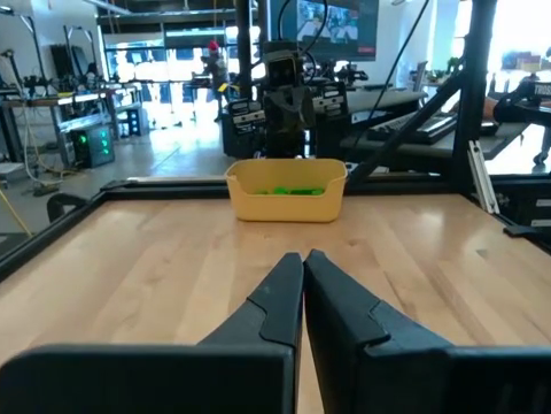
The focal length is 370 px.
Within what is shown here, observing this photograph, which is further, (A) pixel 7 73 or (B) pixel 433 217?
(A) pixel 7 73

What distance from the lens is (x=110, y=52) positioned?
4879 mm

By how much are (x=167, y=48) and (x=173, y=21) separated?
36.2 centimetres

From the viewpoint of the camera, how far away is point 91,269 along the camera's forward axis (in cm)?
49.7

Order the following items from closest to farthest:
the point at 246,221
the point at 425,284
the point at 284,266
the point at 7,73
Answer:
1. the point at 284,266
2. the point at 425,284
3. the point at 246,221
4. the point at 7,73

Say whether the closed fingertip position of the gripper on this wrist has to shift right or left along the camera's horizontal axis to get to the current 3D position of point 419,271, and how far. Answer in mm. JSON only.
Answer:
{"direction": "right", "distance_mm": 174}

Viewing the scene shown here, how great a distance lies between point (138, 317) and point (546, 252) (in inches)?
21.18

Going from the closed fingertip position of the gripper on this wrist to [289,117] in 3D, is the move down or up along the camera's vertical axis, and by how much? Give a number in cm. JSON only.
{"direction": "up", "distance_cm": 15.2}

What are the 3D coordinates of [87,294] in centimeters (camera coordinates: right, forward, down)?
(-22.6, 43.9, 10.6)

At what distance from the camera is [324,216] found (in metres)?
0.604

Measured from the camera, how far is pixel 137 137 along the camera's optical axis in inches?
210.98

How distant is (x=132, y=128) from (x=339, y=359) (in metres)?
5.621

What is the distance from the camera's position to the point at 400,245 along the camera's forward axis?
544 millimetres

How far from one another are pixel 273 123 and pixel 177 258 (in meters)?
0.246

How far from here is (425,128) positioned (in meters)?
0.879

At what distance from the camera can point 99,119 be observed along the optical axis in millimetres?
4731

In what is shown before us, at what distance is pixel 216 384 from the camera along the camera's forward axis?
3.5 centimetres

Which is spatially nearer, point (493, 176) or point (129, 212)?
point (129, 212)

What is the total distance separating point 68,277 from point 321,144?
28.46 inches

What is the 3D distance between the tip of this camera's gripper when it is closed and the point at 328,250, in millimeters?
435

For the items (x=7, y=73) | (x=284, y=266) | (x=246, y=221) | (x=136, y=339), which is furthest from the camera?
(x=7, y=73)

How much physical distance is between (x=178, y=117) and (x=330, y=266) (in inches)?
217.66

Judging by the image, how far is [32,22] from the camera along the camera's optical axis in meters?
4.224

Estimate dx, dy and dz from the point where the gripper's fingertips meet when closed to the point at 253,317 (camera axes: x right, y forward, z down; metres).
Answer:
(-0.012, -0.042, 0.000)

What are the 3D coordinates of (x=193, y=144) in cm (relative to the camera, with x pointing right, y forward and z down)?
(-109.0, 492.0, -82.9)

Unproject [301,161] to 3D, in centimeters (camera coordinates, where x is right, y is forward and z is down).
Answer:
(4.8, 69.7, -8.5)

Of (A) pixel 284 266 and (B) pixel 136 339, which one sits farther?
(B) pixel 136 339
